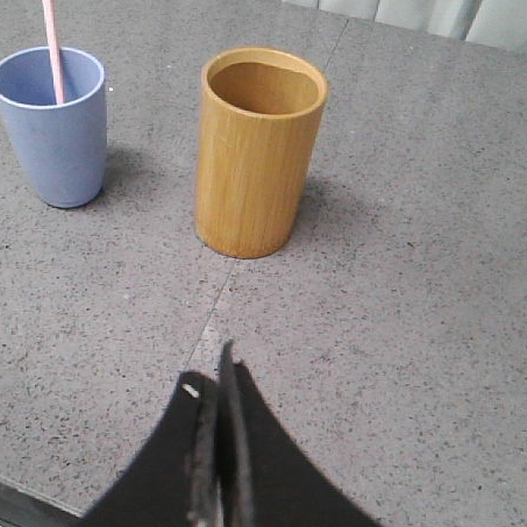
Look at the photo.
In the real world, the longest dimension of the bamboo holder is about 14.8 centimeters.
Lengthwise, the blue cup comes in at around 11.9 centimeters.
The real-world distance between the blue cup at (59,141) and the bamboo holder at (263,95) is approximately 14.8 centimeters.
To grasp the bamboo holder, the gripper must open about 7.5 centimeters.
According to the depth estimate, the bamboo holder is 41.2 centimeters from the camera.
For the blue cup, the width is 7.0 centimeters.
